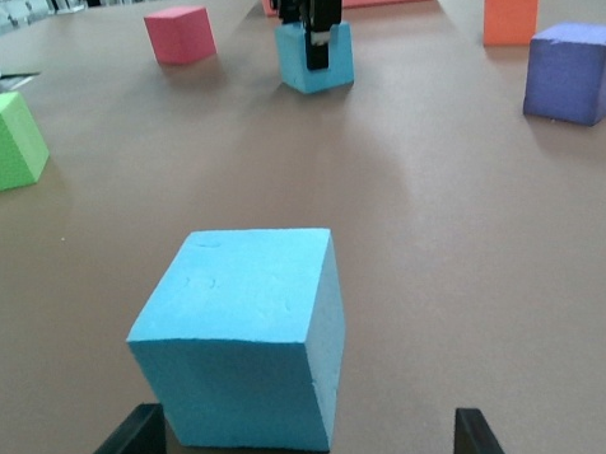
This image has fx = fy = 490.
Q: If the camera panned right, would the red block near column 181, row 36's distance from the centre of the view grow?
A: yes
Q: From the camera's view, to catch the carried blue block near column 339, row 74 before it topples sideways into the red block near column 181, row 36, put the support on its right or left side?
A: left
